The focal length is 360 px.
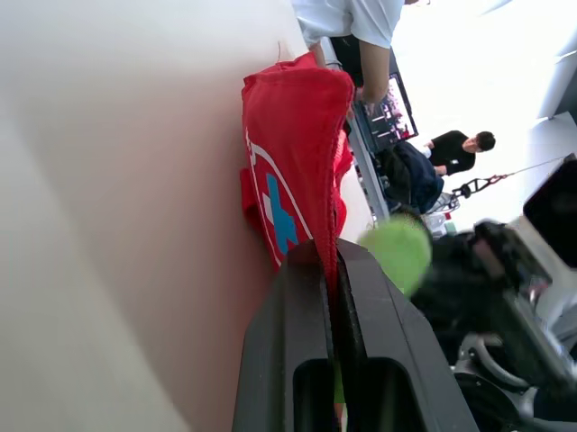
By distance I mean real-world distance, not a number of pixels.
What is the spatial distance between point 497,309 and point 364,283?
0.129 metres

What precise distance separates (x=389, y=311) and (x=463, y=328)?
0.466 ft

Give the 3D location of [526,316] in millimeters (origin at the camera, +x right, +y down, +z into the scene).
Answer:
(102, 43, 154)

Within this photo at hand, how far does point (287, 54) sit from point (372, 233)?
1.346ft

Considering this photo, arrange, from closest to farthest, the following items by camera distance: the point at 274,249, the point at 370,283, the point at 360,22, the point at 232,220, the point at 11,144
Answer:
the point at 370,283, the point at 11,144, the point at 274,249, the point at 232,220, the point at 360,22

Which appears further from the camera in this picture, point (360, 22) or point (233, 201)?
point (360, 22)

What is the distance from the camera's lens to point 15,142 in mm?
104

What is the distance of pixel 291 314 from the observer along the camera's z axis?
64 mm

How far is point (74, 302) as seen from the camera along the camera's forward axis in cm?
10.8

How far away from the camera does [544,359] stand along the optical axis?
14.2 centimetres

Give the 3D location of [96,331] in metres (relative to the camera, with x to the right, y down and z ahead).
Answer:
(-0.062, 0.036, 0.112)

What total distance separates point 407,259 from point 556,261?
9.1cm

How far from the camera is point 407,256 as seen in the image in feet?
0.434

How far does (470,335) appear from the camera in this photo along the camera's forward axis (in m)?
0.181

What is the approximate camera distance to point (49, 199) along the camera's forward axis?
4.28 inches

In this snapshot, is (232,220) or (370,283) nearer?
(370,283)

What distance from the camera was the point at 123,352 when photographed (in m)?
0.118

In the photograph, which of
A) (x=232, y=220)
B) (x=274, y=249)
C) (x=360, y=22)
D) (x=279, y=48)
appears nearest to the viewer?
(x=274, y=249)

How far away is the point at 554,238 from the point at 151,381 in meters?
0.183

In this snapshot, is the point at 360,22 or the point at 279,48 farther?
the point at 360,22

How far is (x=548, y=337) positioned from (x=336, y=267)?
0.125m

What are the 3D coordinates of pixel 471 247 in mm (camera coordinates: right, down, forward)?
(93, 15, 183)

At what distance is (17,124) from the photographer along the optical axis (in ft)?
0.346
